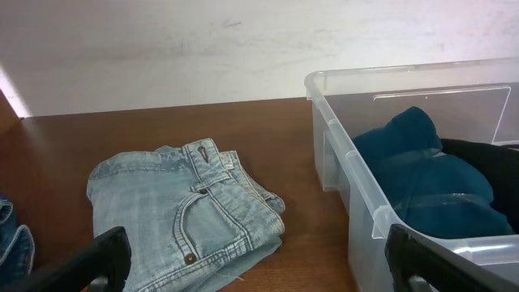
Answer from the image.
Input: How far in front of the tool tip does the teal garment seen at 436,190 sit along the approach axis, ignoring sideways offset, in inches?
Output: About 5 inches along the axis.
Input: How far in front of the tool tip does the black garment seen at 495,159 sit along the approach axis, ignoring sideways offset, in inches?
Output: About 7 inches along the axis.
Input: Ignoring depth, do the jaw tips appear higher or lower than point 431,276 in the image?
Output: The jaw tips are higher in the image.
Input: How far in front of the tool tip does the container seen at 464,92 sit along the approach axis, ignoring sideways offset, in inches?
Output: About 11 inches along the axis.
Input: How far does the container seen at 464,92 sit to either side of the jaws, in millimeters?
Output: Probably 280 millimeters right.
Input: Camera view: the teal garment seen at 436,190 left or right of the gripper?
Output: Right!
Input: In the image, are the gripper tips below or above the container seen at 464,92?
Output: The gripper tips appear below the container seen at 464,92 in the image.
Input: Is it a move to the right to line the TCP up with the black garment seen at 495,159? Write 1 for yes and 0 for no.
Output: 1
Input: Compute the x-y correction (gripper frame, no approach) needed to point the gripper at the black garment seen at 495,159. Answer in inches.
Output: Move 10 inches right and 3 inches down.
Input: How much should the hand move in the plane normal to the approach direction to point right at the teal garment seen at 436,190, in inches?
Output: Move the gripper 7 inches right and 3 inches down.
